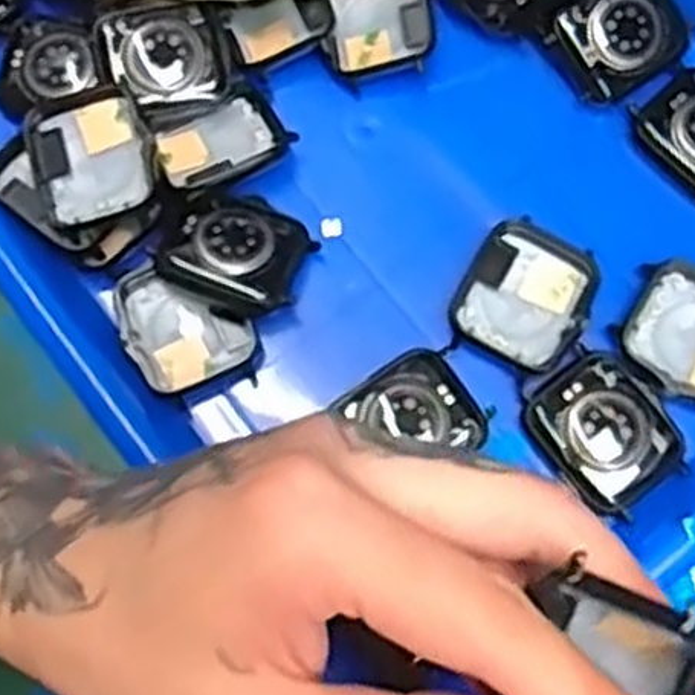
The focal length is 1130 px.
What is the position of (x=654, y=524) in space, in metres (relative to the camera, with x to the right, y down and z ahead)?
(0.089, 0.051, 0.332)

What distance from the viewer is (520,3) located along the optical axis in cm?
36.3

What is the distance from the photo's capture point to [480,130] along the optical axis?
1.228 ft

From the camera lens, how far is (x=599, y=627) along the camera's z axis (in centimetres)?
23.5

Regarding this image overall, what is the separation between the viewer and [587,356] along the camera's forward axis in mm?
347

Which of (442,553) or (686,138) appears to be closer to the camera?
(442,553)

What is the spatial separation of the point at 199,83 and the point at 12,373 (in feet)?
0.46

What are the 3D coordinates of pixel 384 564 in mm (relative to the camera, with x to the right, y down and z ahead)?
(7, 40, 215)

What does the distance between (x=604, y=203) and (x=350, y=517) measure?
19.3 centimetres

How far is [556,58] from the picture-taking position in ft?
1.21

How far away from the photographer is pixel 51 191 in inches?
13.72

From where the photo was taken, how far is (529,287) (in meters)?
0.36

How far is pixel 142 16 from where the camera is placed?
13.96 inches

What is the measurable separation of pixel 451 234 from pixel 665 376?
0.08m

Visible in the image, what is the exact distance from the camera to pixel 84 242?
0.35m

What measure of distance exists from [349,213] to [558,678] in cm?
19.0

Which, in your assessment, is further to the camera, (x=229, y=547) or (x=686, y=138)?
(x=686, y=138)

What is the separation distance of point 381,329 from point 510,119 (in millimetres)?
85

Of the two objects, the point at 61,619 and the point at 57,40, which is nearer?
the point at 61,619

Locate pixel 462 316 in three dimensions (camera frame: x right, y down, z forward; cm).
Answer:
(3.5, -1.0, 34.9)

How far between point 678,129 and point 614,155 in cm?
2.2
